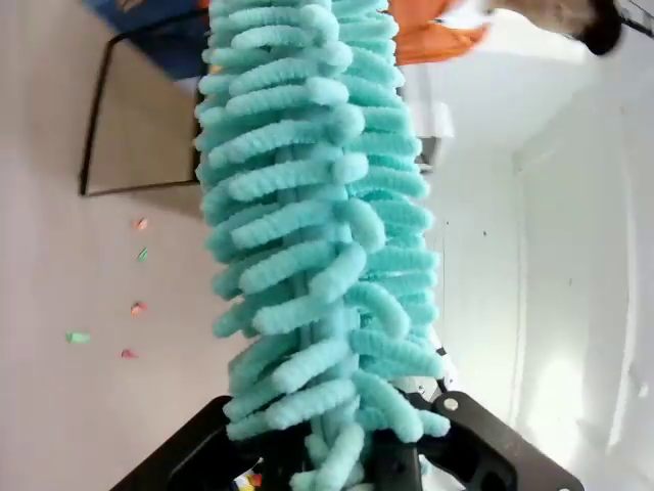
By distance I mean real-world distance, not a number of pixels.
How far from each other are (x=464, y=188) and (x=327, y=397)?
3594mm

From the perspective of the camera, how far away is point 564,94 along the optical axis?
6.568ft

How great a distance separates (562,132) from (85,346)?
294.9 centimetres

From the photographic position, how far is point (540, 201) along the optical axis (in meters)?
2.812

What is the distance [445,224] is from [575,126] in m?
1.601

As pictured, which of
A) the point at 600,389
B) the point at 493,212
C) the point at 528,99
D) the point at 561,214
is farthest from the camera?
the point at 493,212

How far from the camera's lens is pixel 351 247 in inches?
3.41

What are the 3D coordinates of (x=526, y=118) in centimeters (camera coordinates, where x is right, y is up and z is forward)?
(153.8, 102.5, 243.8)

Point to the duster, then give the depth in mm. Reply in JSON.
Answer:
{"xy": [307, 224], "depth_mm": 86}

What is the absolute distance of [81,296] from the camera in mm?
334

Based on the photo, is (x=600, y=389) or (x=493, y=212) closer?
(x=600, y=389)

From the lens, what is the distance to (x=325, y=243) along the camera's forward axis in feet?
0.282

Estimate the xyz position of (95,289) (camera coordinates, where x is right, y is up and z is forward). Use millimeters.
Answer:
(-262, -44, 358)

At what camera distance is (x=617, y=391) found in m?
1.601

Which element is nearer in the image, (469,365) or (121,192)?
(121,192)

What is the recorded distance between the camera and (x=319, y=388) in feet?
0.271

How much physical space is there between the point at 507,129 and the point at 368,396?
315.4 cm

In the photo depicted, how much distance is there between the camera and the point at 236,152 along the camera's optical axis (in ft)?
0.277
